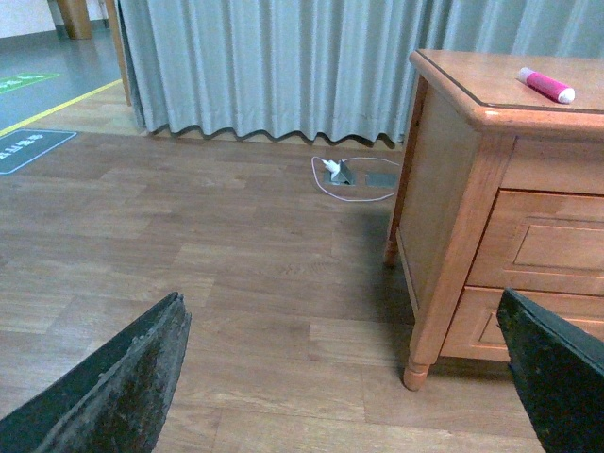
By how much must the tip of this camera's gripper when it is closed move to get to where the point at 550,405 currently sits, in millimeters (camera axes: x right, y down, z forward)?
(43, 19, -22)

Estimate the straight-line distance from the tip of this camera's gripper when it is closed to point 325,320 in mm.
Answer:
751

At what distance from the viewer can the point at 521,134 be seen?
38.9cm

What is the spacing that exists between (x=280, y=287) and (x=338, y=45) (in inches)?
42.66

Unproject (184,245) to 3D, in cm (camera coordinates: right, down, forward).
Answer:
(-32.3, 3.8, 103.8)

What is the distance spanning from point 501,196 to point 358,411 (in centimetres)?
43.1

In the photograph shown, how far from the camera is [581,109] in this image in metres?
0.380

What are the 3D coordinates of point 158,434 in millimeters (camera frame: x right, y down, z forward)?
(-33, 46, 85)

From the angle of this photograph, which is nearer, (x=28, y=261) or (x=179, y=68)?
(x=28, y=261)

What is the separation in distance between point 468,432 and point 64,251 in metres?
1.023

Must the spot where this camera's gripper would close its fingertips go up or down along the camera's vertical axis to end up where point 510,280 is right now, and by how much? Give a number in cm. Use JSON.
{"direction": "down", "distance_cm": 4.8}

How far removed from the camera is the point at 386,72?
5.123 feet

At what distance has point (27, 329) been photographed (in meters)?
0.784

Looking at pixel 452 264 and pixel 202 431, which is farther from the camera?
pixel 202 431

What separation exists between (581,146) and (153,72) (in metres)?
1.601

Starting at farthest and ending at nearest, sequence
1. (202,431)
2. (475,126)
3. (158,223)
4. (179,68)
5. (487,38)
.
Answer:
(179,68)
(487,38)
(158,223)
(202,431)
(475,126)

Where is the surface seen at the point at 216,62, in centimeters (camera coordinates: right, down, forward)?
(-35.0, -69.8, 154.5)

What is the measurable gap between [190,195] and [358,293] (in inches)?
26.87

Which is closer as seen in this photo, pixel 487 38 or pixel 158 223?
pixel 158 223

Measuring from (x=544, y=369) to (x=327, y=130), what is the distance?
169.9 centimetres

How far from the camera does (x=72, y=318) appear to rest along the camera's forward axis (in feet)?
2.668

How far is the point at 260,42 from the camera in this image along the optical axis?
4.930 feet

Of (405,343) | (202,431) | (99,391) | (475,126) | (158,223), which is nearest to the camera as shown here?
(99,391)

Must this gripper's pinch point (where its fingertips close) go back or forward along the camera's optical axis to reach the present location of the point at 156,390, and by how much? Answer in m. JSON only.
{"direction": "back", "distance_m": 0.020}

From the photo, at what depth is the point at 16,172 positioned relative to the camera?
136.0 cm

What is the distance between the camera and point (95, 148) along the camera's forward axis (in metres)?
1.573

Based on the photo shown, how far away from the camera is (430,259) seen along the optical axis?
58.9 centimetres
